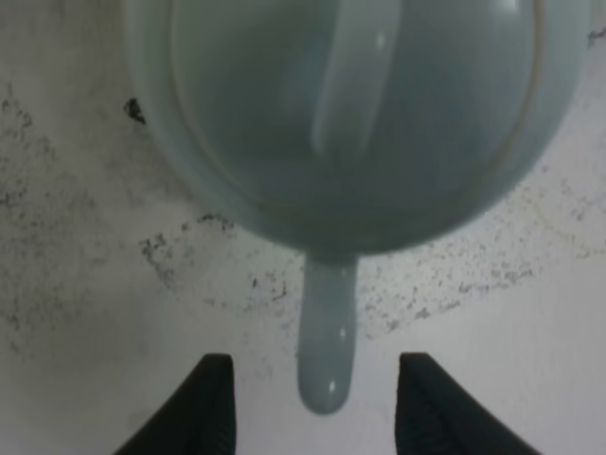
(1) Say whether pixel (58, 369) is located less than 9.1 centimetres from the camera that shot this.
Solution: no
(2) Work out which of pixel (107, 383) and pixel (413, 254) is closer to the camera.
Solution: pixel (413, 254)
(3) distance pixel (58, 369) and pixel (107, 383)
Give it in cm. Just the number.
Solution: 1.7
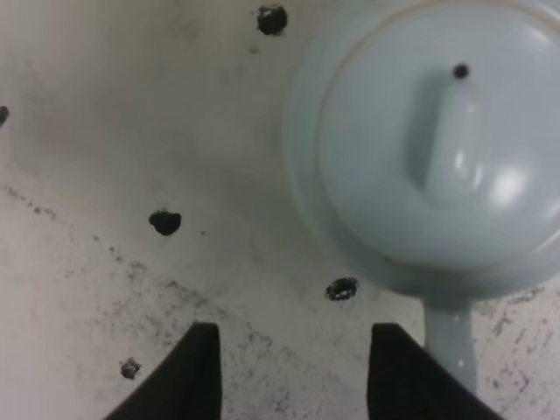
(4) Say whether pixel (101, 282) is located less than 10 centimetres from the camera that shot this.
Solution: no
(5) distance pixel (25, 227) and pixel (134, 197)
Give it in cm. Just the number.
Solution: 4.9
